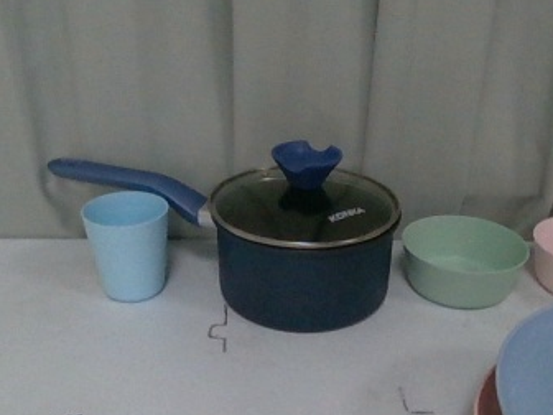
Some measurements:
Point (250, 51) sits deeper in the scene than point (78, 396), by 4.3 in.
The distance from the camera to point (219, 130) is 25.2 in.
The estimated depth of point (428, 177) from the camera is 26.1 in.
The camera sees point (4, 391) at a depth of 19.3 in.
Relative to the camera, point (122, 231) sits at a depth of 22.1 in.
Point (336, 69) appears at a camera distance of 23.9 in.
